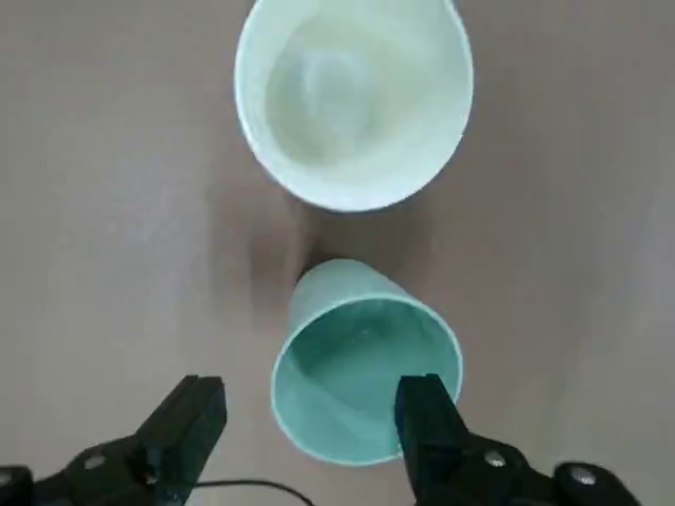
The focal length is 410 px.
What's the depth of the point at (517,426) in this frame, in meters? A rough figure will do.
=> 0.28 m.
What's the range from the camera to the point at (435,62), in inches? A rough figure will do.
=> Its depth is about 6 in.
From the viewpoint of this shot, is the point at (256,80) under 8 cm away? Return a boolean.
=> false
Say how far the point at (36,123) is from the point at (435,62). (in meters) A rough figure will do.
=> Roughly 0.18 m.
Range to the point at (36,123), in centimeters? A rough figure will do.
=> Depth: 19 cm.
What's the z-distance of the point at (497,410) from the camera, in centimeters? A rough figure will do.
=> The camera is 28 cm from the point at (497,410).
